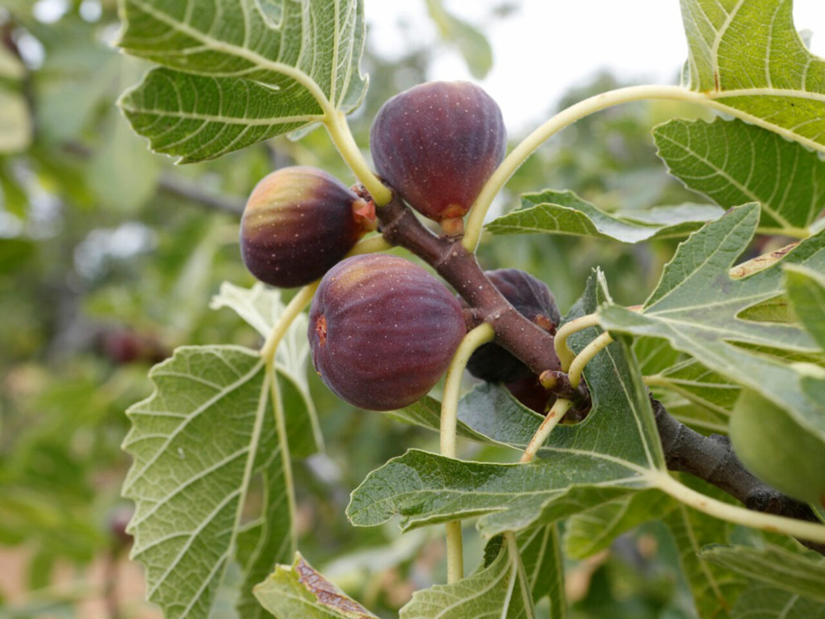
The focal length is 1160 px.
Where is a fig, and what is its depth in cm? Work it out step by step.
Pixel: (383, 330)
Opposite edges: (378, 254), (388, 409)
Apparent span = sqrt((388 - 378)^2 + (409 - 254)^2) = 155 px
Physical span: about 4.8 cm
Distance from the camera = focal length * physical span / apparent span = 1160 * 4.8 / 155 = 35.9 cm
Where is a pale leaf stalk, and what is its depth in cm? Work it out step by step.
Pixel: (450, 434)
Opposite edges: (448, 580), (465, 335)
Apparent span = sqrt((465 - 448)^2 + (580 - 335)^2) = 246 px
Physical span: about 7.6 cm
Distance from the camera = focal length * physical span / apparent span = 1160 * 7.6 / 246 = 35.8 cm
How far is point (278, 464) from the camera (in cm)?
48.9
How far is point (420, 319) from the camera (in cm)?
35.6
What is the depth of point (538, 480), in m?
0.337
